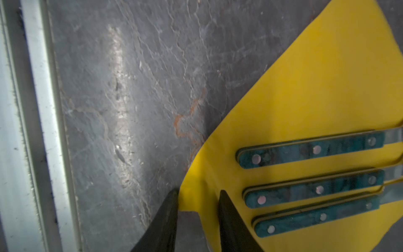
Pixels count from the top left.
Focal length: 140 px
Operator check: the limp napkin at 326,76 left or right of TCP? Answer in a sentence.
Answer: Horizontally, the limp napkin at 326,76 is offset from the gripper to the right.
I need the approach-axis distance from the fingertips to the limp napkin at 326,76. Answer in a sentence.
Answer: Counting only the direction the gripper points, the limp napkin at 326,76 is ahead of the jaw tips by 43 millimeters.
